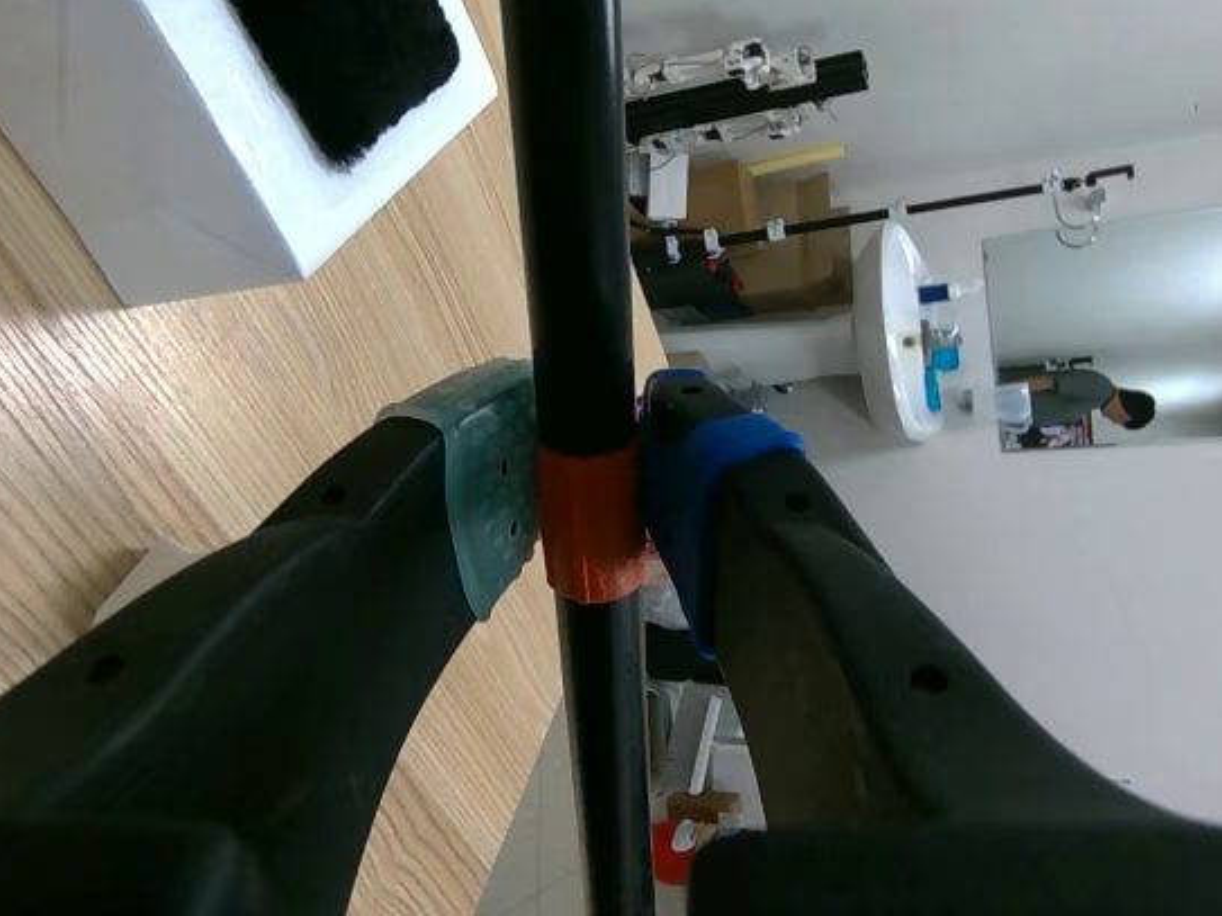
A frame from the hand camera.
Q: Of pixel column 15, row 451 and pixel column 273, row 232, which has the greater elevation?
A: pixel column 273, row 232
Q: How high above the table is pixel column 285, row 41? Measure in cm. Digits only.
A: 8.6
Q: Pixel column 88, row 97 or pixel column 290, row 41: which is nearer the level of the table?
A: pixel column 88, row 97
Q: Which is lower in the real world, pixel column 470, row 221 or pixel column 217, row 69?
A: pixel column 470, row 221
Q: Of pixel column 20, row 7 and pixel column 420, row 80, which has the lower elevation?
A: pixel column 20, row 7
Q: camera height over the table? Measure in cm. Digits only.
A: 28.2
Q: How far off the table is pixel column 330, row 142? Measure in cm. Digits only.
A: 8.5
